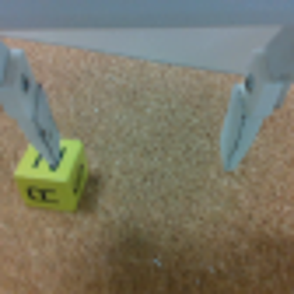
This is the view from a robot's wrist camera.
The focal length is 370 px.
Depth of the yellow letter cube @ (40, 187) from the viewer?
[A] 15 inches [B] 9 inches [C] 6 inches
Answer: [B]
